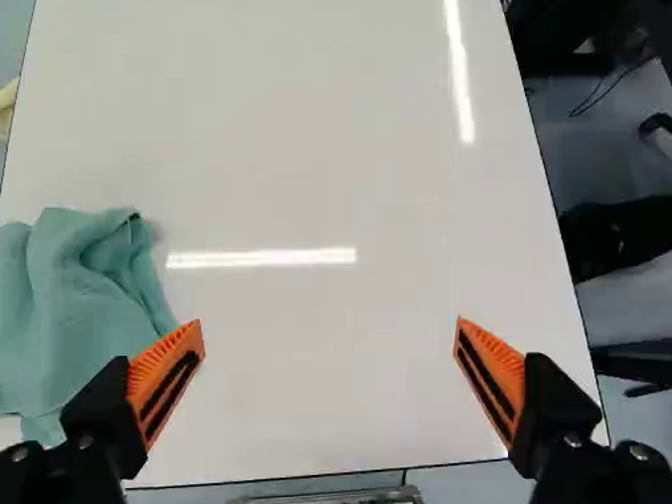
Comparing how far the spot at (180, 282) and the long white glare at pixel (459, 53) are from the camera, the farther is the long white glare at pixel (459, 53).
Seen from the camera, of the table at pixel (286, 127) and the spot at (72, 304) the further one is the table at pixel (286, 127).
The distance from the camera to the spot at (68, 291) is 9.7 in.
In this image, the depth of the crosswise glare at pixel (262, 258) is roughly 12.5 in.
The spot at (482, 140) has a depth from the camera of 14.0 in.
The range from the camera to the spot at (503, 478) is 38.4 in.
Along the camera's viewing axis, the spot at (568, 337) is 12.2 in out.
